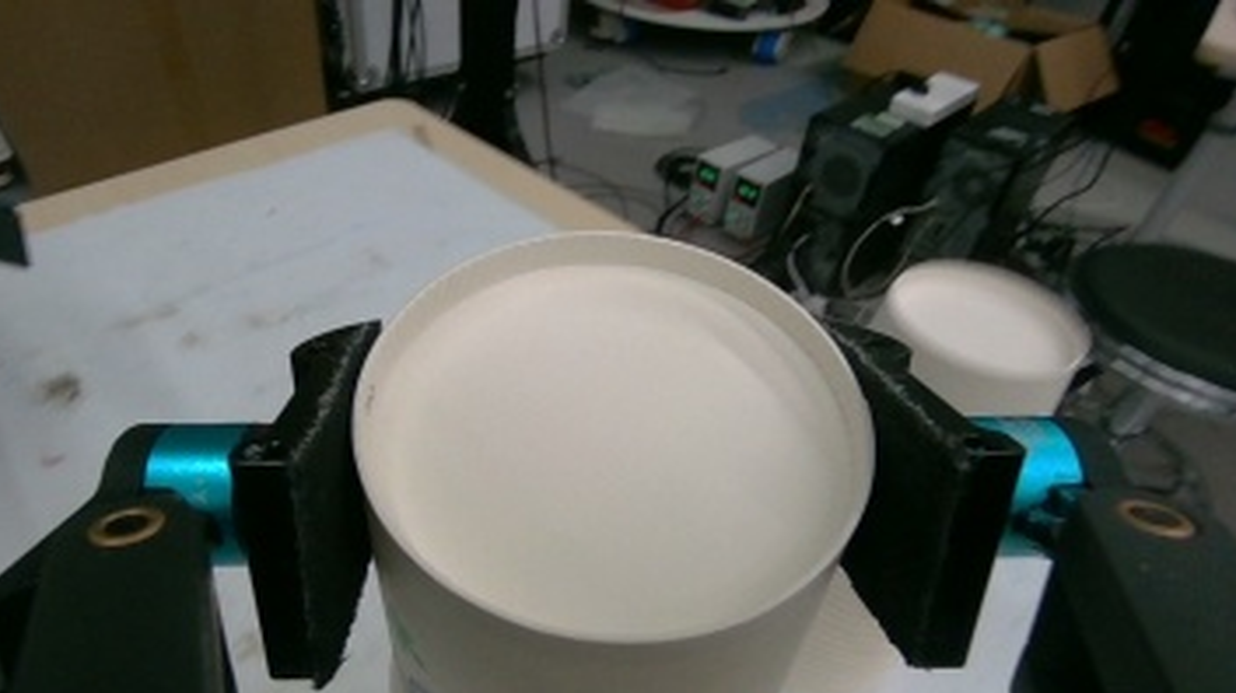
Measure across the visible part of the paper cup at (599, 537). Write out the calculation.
Physical size ≈ 4.8 cm
Edges: (376, 537), (845, 537)
Size in the image = 845 - 376 = 469 px
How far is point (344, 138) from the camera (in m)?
0.69
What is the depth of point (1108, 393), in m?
1.21
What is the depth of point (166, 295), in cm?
48.2
